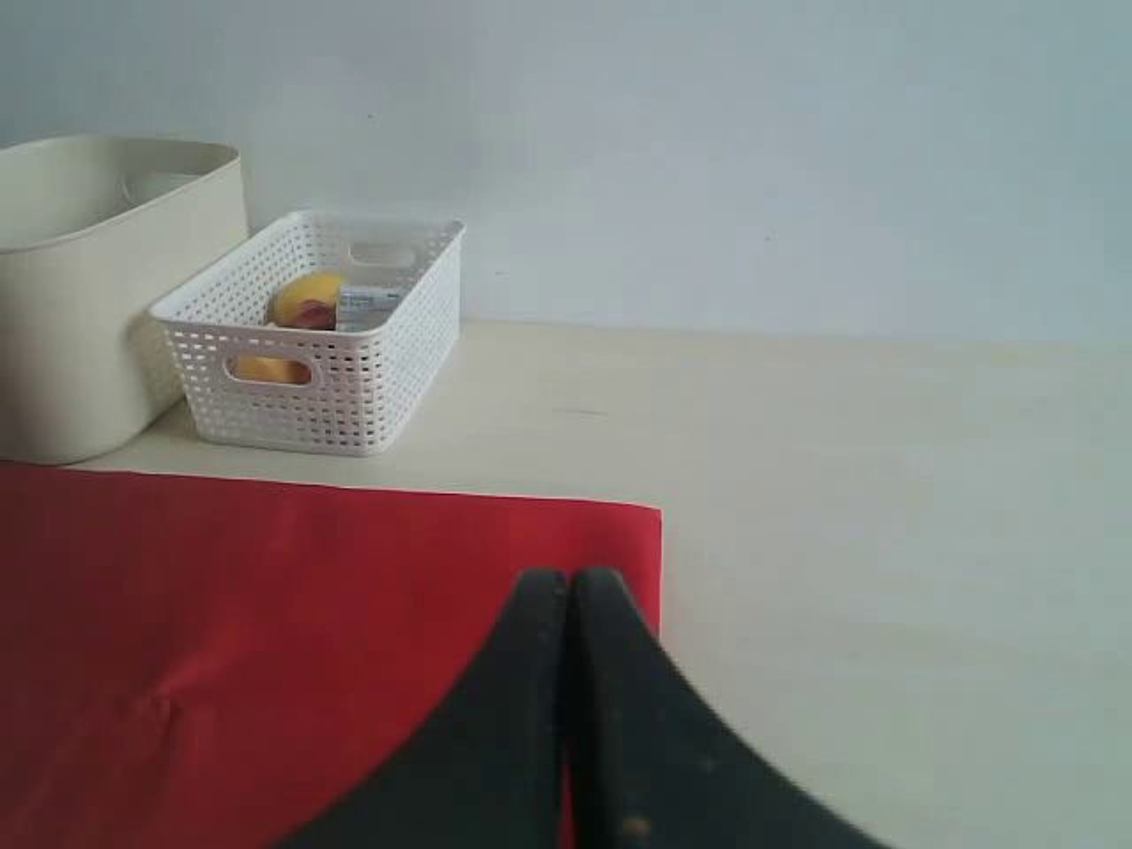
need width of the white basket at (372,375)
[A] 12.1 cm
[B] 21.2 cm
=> B
